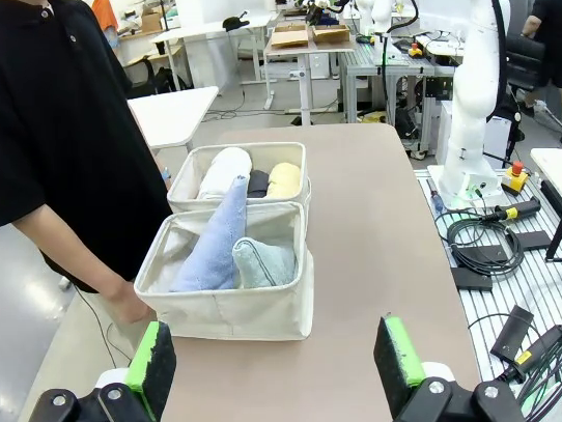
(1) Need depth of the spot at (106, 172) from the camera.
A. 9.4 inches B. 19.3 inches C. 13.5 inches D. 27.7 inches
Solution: D
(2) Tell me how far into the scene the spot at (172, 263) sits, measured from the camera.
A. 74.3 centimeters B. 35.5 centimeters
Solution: A
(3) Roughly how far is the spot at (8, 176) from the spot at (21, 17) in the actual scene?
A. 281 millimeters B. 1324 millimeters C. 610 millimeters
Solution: A
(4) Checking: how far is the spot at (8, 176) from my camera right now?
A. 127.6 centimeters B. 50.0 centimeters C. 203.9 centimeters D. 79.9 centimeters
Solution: B
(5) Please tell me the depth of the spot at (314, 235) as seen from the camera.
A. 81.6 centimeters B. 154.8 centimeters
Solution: A
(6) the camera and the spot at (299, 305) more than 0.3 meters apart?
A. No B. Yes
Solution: B
